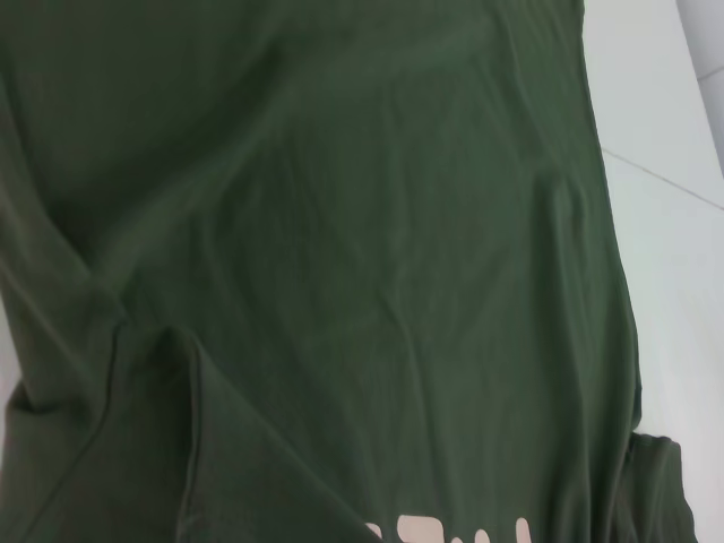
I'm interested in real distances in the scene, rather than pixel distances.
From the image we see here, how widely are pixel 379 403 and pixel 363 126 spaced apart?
152 millimetres

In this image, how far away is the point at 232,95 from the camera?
31.7cm

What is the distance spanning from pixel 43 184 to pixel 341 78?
0.181 metres

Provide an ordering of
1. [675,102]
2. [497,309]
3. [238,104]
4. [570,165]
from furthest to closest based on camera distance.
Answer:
[675,102] > [570,165] > [497,309] > [238,104]

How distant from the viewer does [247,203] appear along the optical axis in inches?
12.06

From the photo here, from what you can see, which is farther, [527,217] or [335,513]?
[527,217]

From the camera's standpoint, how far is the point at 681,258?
640mm

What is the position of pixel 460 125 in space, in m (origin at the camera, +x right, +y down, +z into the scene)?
(0.069, -0.097, 0.446)

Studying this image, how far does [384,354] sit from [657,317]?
1.075 feet

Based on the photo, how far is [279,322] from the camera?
0.981 feet

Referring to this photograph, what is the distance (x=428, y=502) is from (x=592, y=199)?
310 millimetres

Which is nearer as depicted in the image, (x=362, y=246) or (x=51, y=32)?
(x=51, y=32)

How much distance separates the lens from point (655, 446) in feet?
1.482

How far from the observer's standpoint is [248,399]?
10.87 inches

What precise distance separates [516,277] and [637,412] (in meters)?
0.134

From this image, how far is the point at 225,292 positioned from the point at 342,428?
80 mm

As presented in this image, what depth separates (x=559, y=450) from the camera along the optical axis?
16.09 inches

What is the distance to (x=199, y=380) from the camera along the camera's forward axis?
0.262 meters

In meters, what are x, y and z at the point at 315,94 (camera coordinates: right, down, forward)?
(-0.020, -0.093, 0.355)

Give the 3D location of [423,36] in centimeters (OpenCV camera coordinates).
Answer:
(4.4, -15.3, 44.3)

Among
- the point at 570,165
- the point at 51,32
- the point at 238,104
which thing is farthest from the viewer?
the point at 570,165

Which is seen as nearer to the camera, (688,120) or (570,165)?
(570,165)

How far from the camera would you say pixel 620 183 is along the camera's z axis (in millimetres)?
595
